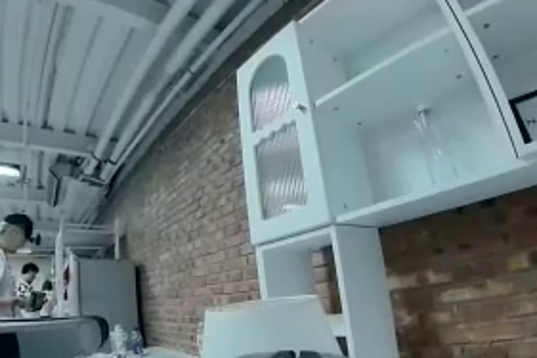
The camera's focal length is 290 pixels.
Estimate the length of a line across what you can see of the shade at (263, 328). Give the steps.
Physical span ≈ 14.3 cm
Edges: (203, 334), (329, 323)
Span in the image = √((329 − 203)² + (334 − 323)²) = 126 px
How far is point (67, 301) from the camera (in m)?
2.090
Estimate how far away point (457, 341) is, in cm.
72.8
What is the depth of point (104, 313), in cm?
205.9
